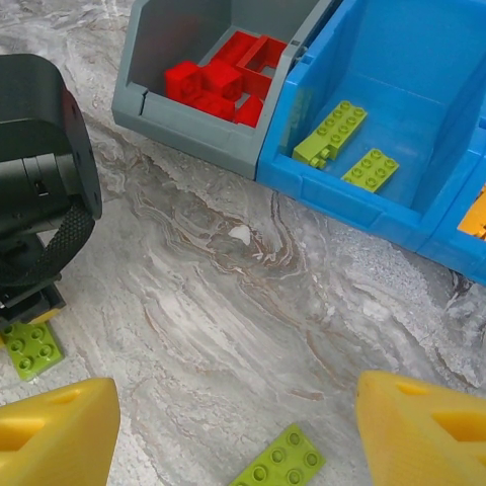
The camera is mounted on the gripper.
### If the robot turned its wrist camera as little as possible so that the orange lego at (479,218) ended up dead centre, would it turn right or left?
right

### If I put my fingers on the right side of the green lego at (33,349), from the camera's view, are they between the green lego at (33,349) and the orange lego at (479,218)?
yes

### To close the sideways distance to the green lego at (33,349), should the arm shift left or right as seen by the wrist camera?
left

